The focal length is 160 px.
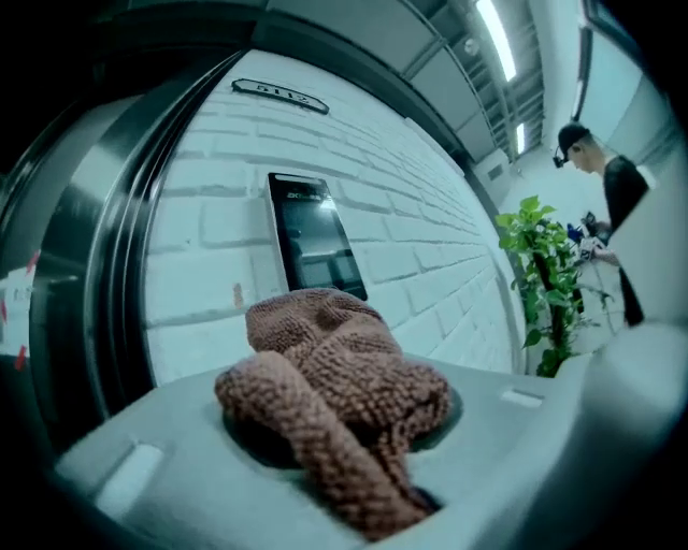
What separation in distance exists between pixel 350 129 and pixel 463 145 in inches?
126.23

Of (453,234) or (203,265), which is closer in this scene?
(203,265)

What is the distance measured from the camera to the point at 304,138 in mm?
242

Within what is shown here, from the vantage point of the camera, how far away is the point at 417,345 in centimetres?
20.9

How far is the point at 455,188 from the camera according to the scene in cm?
96.9

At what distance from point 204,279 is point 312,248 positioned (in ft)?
0.307

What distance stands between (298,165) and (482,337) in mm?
599

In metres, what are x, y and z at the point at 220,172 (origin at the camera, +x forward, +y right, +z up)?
(0.139, -0.140, 0.114)

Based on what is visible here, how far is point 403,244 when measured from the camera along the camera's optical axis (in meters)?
0.275

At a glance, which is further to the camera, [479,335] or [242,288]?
[479,335]

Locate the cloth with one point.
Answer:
(339, 375)

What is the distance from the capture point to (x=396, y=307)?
210 mm

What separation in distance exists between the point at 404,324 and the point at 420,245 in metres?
0.180

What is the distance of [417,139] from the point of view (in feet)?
3.533

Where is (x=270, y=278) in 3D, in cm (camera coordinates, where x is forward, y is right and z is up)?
(13.6, -6.6, -0.6)

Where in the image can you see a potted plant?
(548,280)

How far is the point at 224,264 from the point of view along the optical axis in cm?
11.8

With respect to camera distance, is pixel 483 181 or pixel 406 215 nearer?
pixel 406 215

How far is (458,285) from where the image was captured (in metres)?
0.361

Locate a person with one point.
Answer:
(607, 192)
